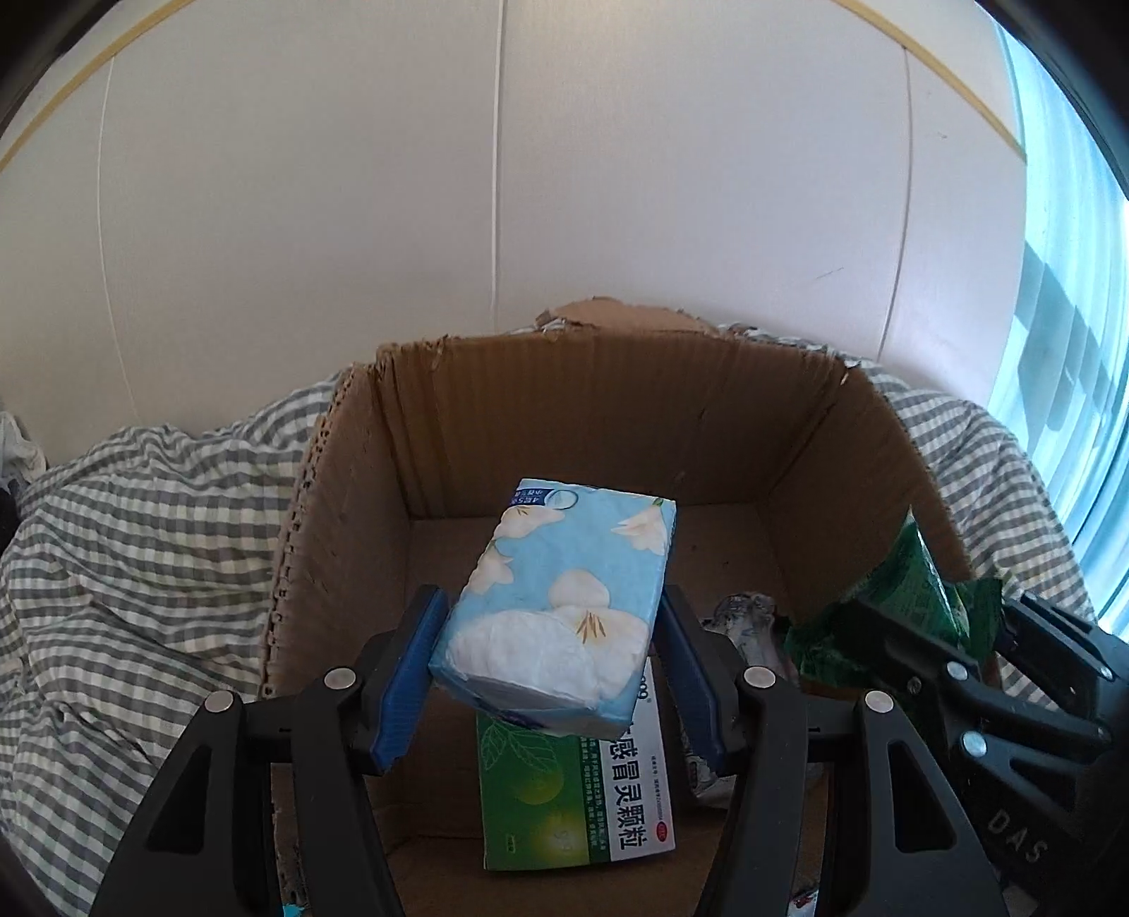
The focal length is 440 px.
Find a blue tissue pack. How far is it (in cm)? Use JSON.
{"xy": [542, 645], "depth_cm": 9.3}
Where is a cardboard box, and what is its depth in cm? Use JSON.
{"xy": [570, 800], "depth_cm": 13.6}
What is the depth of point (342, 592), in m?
0.152
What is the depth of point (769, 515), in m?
0.296
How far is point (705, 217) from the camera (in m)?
0.276
